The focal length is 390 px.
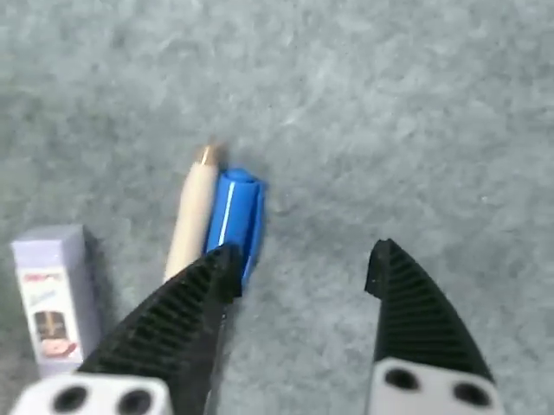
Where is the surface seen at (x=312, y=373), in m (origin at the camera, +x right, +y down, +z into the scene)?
(0.015, 0.063, 0.145)

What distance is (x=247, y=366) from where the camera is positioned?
145mm

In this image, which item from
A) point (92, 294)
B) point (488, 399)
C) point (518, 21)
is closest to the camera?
point (488, 399)

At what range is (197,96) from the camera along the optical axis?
12.1 centimetres

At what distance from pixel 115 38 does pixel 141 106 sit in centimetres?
2.1

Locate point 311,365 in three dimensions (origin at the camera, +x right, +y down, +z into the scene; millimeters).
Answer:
(14, 59, 144)

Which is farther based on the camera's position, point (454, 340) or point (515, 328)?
point (515, 328)

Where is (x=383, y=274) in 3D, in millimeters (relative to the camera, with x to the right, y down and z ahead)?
(31, 20, 111)

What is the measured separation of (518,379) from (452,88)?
108 millimetres

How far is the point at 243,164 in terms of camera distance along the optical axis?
126 millimetres

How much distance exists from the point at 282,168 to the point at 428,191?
47 mm

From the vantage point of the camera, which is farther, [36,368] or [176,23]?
[36,368]

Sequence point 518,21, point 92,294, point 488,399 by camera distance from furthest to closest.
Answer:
point 92,294 > point 518,21 > point 488,399

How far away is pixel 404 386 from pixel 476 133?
8.2cm

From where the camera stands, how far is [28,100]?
123 millimetres

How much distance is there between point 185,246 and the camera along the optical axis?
12.7cm

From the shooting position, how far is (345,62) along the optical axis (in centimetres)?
11.7

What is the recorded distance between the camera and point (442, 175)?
0.125 meters

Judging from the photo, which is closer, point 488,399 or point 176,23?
point 488,399

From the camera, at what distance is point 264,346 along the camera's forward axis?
0.469ft

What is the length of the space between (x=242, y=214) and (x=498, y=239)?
84 mm

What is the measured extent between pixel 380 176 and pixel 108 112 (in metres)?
0.088

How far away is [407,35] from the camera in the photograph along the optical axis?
0.114 meters
